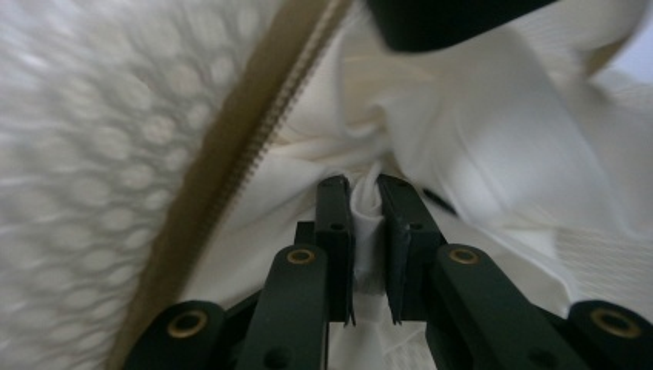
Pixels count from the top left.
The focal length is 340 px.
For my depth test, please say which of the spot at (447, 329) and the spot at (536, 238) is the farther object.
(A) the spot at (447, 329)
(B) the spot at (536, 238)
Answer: B
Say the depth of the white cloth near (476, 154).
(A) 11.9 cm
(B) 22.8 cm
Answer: A
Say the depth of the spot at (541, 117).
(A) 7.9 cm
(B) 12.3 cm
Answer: B
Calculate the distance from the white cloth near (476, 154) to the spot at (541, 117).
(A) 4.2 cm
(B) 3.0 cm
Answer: B
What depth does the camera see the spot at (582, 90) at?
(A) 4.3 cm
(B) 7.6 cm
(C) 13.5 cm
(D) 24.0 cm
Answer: C
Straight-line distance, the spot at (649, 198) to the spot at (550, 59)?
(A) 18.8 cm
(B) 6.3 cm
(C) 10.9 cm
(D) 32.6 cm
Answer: B
